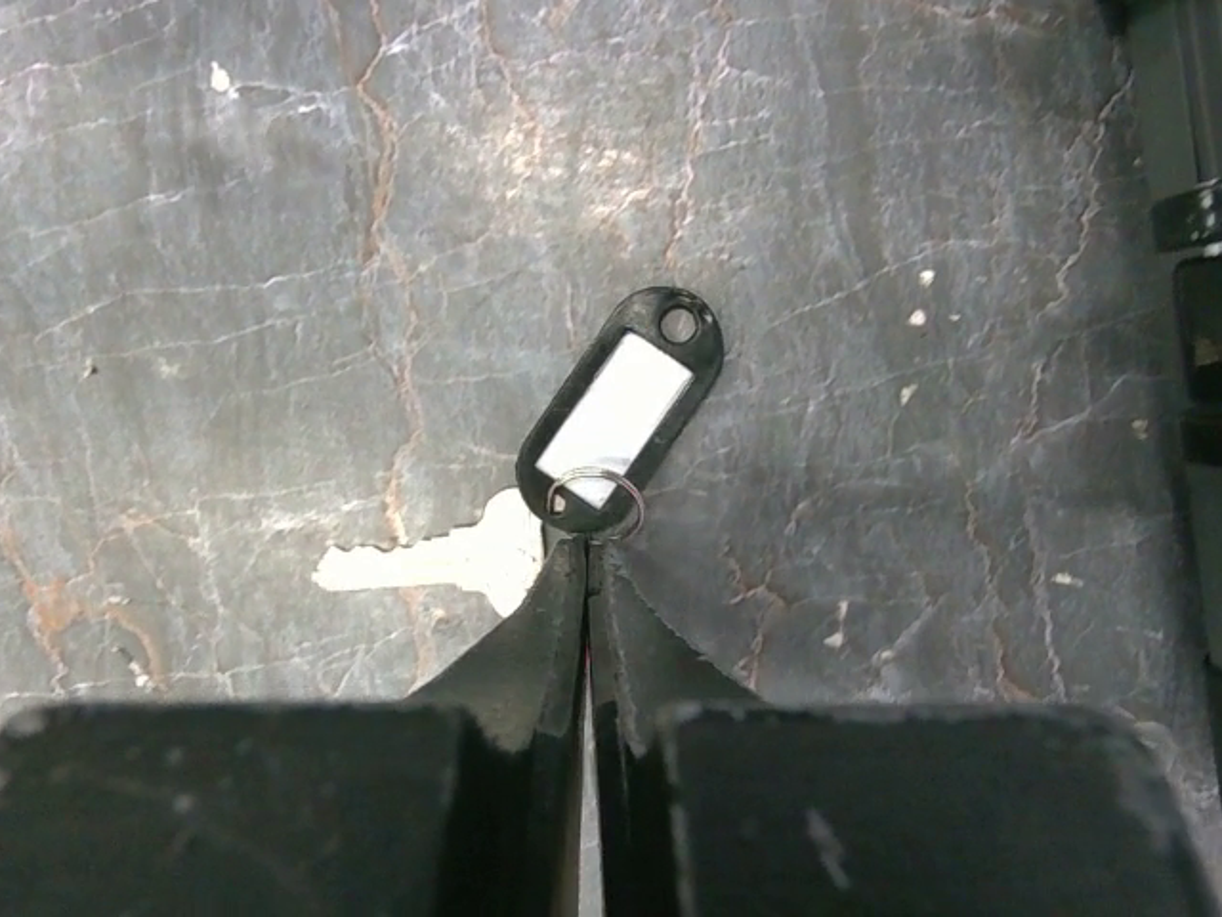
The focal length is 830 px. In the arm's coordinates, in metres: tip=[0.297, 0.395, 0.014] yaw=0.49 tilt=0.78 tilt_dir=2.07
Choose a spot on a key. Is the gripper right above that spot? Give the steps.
Key: at (484, 558)
Spot straight below the gripper: (587, 548)
Offset right in the image: about -0.019 m
Offset up in the image: about -0.002 m
Image right, in the arm's axes = (cos(yaw), sin(yaw)) = (cos(0.49), sin(0.49)) = (0.882, 0.471)
Image up, in the arm's axes = (-sin(yaw), cos(yaw)) = (-0.471, 0.882)
Move = offset right * image right + offset up * image up = -0.019 * (0.882, 0.471) + (-0.002) * (-0.471, 0.882) = (-0.016, -0.011) m
New position = tip + move = (0.297, 0.395) + (-0.016, -0.011) = (0.281, 0.384) m
Distance to move = sqrt((-0.016)^2 + (-0.011)^2) = 0.019 m
Lined up (within 0.02 m)? 0.019 < 0.02, so yes
